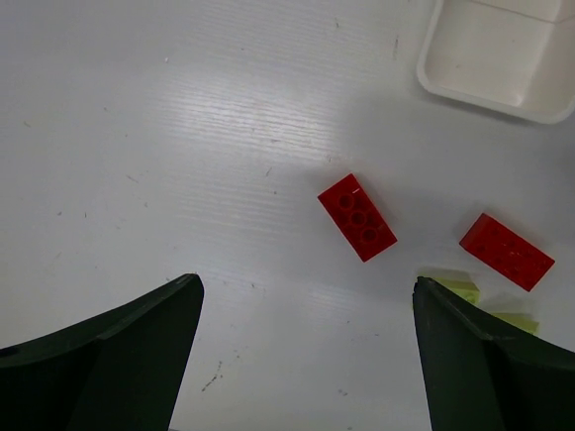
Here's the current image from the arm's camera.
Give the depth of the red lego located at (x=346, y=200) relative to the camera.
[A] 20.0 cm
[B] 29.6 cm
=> [B] 29.6 cm
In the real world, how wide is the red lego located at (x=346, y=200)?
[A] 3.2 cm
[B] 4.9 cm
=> [A] 3.2 cm
